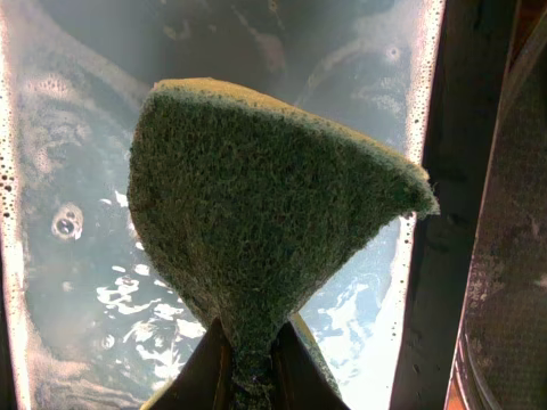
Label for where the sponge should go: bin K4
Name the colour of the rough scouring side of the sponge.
The rough scouring side is dark green.

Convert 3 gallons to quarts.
3 gallons is equal to 12 quarts.

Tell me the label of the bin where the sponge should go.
Bin K4

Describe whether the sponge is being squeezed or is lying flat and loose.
The sponge is being squeezed at its lower end by the gripper.

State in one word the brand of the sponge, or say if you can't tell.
Unknown

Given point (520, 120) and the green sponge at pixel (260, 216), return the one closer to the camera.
the green sponge at pixel (260, 216)

